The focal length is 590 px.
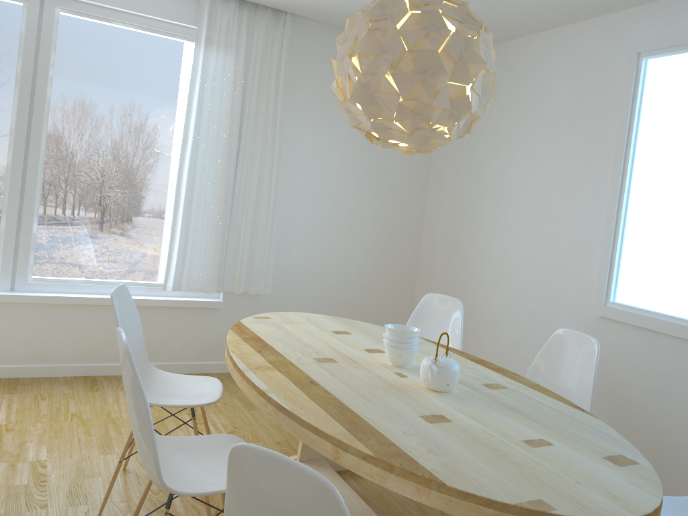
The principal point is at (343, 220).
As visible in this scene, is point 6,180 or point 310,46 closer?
point 6,180

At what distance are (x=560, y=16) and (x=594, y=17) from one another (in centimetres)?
21

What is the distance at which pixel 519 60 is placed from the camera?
4284mm

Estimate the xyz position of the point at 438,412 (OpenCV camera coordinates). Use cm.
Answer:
(31, 63, 194)

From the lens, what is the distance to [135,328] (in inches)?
106

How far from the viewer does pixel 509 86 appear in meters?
4.35

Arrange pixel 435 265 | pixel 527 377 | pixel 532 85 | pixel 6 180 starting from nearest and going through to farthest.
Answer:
pixel 527 377 < pixel 6 180 < pixel 532 85 < pixel 435 265

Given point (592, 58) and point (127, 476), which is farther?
point (592, 58)

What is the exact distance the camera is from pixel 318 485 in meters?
1.04

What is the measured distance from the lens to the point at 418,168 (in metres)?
5.08

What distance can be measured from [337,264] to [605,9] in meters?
2.61

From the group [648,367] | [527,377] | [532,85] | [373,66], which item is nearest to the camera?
[373,66]

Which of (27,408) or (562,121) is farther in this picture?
(562,121)

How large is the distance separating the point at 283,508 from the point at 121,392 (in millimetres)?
3046

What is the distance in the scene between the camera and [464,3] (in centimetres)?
213

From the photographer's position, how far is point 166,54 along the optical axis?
4.17 metres

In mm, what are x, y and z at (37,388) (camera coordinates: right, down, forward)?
(-1902, 1039, 3687)

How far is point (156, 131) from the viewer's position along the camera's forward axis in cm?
418

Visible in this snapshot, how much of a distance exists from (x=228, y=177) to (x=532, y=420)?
2.87 metres

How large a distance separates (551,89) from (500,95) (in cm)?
50

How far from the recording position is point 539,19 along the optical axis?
3.86 meters

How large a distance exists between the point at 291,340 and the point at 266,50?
247 cm

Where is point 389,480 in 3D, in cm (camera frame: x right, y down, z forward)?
(12, 66, 152)
